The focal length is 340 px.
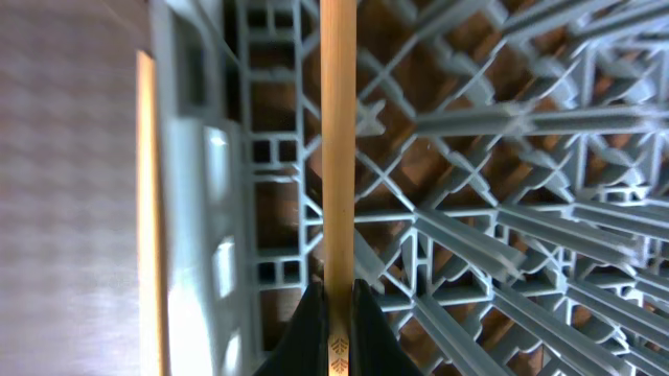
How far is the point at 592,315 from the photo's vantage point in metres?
0.230

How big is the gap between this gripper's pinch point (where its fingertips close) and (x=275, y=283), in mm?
104

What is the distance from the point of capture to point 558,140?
0.673ft

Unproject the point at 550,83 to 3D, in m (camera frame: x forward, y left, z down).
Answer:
(0.199, -0.129, -0.061)

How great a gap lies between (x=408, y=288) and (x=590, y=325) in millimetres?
138

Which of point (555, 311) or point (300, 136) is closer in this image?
point (300, 136)

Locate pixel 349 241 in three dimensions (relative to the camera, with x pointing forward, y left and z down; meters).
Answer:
(0.092, -0.005, 0.015)

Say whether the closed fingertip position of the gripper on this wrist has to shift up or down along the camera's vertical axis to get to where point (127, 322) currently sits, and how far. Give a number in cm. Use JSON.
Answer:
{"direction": "down", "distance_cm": 4.3}

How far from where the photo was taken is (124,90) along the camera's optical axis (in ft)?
0.581

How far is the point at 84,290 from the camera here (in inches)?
7.34

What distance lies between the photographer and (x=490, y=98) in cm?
19.2

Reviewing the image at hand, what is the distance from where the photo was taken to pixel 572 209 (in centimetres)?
20.8

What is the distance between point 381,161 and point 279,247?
0.075 metres

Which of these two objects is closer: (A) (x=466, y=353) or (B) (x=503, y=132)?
(B) (x=503, y=132)

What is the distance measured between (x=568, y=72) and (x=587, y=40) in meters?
0.021

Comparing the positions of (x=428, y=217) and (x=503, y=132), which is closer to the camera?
(x=503, y=132)

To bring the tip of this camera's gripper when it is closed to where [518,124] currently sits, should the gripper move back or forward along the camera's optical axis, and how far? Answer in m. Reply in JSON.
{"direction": "forward", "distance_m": 0.028}

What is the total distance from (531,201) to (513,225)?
2.8 centimetres

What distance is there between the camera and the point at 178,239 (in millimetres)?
99

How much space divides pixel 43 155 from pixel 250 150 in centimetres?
10.7

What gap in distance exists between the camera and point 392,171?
19.5 cm

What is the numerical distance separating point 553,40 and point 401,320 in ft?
0.624

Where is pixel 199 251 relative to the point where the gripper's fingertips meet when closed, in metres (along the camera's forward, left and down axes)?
(0.006, 0.039, -0.015)

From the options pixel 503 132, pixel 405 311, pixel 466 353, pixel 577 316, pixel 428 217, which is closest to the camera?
pixel 503 132

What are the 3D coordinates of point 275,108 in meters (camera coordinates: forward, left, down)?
(0.183, 0.030, -0.042)

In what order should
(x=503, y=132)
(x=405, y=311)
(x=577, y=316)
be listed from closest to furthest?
(x=503, y=132)
(x=405, y=311)
(x=577, y=316)

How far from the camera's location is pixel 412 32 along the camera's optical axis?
18.7cm
